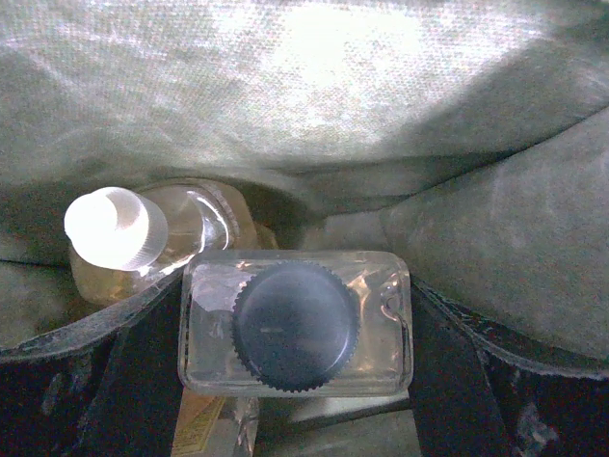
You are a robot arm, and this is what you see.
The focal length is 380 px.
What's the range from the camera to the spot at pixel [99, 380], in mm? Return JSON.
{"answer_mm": 73}
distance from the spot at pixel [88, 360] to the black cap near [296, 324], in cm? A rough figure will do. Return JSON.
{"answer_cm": 5}
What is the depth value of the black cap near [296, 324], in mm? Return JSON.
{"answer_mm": 95}
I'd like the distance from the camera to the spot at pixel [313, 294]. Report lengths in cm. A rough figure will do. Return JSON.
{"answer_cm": 10}
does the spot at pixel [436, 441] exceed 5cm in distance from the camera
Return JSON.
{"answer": true}
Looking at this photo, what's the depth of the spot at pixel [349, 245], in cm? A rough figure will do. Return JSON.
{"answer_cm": 30}
